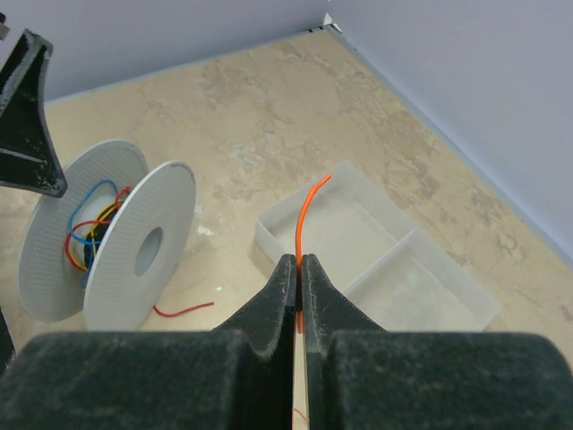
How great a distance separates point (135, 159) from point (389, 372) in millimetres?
440

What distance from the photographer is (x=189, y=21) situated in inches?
28.06

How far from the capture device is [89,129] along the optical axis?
2.013 feet

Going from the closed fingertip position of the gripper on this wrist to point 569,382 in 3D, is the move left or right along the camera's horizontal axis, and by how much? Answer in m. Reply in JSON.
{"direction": "right", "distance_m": 0.018}

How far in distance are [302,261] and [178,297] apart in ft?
1.28

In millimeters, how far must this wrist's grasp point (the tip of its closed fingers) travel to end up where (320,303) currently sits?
56

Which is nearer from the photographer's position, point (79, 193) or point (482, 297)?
point (79, 193)

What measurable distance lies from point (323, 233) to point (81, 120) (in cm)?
41.8

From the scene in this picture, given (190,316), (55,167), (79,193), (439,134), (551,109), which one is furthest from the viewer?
(439,134)

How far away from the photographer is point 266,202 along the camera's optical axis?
0.58 m

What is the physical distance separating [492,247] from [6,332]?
65.7 cm

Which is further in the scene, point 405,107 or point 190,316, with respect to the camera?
point 405,107

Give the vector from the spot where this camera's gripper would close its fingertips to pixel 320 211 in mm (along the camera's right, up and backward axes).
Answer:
(46, 22, -433)

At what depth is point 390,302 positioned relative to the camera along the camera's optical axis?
519 mm

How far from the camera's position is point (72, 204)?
0.36 metres

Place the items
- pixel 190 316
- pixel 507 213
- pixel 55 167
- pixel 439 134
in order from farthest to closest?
pixel 439 134 → pixel 507 213 → pixel 190 316 → pixel 55 167

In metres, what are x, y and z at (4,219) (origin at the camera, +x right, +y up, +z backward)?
(-0.367, -0.005, -0.517)

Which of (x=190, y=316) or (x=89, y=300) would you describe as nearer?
(x=89, y=300)

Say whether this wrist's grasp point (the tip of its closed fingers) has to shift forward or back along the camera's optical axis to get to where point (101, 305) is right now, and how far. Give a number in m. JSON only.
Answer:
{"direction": "forward", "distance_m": 0.191}

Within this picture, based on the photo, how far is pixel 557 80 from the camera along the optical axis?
20.82 inches

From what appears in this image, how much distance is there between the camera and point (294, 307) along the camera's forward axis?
0.09m

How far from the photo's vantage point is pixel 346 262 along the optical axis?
54.2 centimetres

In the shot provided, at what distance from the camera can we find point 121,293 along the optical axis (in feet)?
1.22

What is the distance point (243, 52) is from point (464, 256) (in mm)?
549

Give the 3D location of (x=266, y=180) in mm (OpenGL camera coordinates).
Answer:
(-30, 53, -603)

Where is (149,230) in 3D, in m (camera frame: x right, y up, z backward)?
(-0.132, -0.015, -0.379)

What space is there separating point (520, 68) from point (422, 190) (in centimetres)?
22.9
